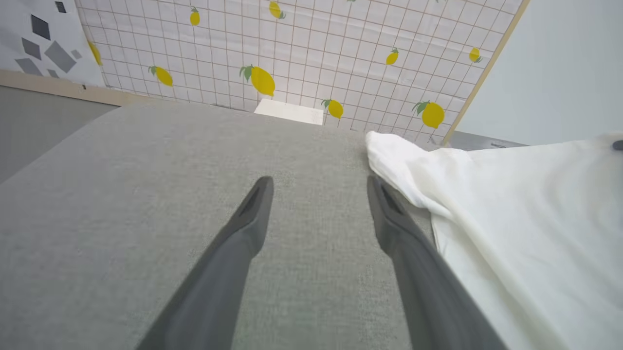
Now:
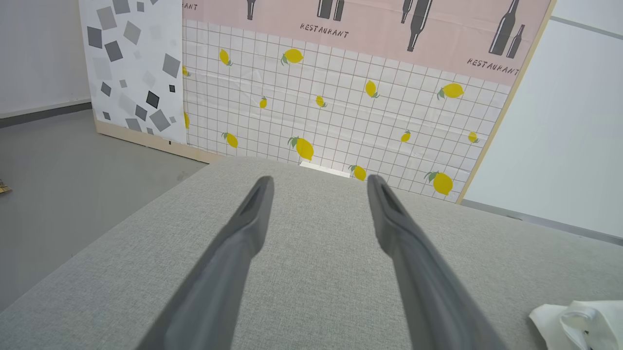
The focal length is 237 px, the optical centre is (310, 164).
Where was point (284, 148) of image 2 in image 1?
[235, 82]
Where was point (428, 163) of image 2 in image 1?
[418, 91]
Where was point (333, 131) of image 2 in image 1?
[297, 54]
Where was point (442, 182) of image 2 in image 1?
[432, 113]
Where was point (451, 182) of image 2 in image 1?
[443, 113]
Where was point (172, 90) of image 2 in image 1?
[62, 10]
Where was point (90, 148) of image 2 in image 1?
out of view
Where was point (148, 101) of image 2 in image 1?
[35, 30]
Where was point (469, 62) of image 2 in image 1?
out of view
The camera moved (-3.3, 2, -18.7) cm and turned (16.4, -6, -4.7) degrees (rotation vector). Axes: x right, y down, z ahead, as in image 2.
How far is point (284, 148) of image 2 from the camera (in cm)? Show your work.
In image 1: (235, 82)
Lens distortion: small
Without the rotation = (235, 82) rotated by (-16.4, 6, 4.7) degrees = (269, 150)
Shift in x = 269 - 284 = -15 px
Pixels from centre = 269 - 310 = -41 px
Depth = (focal length * move right - pixels from centre * move ahead) / shift = (237 * (-3.3) - (-41) * (-18.7)) / (-15) = (-782.1 - 766.7) / (-15) = -1548.8 / (-15) = 103.3 cm
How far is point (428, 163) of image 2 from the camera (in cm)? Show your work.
In image 1: (418, 91)
Lens distortion: small
Without the rotation = (418, 91) rotated by (-16.4, 6, 4.7) degrees = (447, 169)
Shift in x = 447 - 428 = 19 px
Pixels from centre = 447 - 310 = 137 px
Depth = (focal length * move right - pixels from centre * move ahead) / shift = (237 * (-3.3) - 137 * (-18.7)) / 19 = (-782.1 - (-2561.9)) / 19 = 1779.8 / 19 = 93.7 cm
